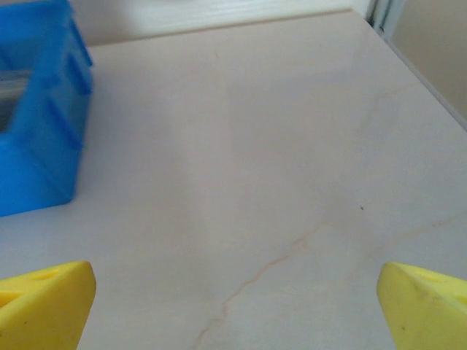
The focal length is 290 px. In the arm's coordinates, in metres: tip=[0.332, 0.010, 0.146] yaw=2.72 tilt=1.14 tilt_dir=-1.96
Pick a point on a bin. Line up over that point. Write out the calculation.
Bin: pixel (36, 124)
Going straight down, the gripper lands at: (246, 340)
Offset right in the picture ~ -0.151 m
Offset up in the picture ~ 0.126 m
Picture right, in the arm's axes = (cos(yaw), sin(yaw)) = (cos(2.72), sin(2.72)) = (-0.912, 0.409)
Picture up, in the arm's axes = (-sin(yaw), cos(yaw)) = (-0.409, -0.912)
Move = offset right * picture right + offset up * picture up = -0.151 * (-0.912, 0.409) + 0.126 * (-0.409, -0.912) = (0.086, -0.177) m
New position = tip + move = (0.332, 0.010) + (0.086, -0.177) = (0.418, -0.167) m
Distance to move = sqrt(0.086**2 + (-0.177)**2) = 0.197 m
Already lined up (within 0.02 m)? 0.197 >= 0.02, so no
